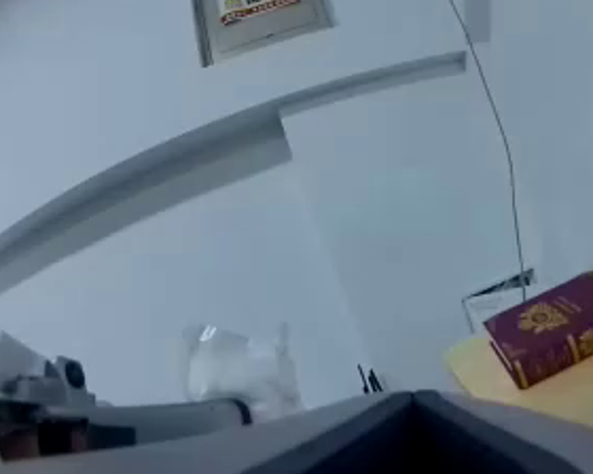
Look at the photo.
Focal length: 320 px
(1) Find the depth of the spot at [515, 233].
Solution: 895mm
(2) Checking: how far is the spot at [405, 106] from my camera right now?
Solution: 962mm
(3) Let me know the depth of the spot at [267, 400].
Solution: 166mm
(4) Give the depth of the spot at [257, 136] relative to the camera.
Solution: 1127mm
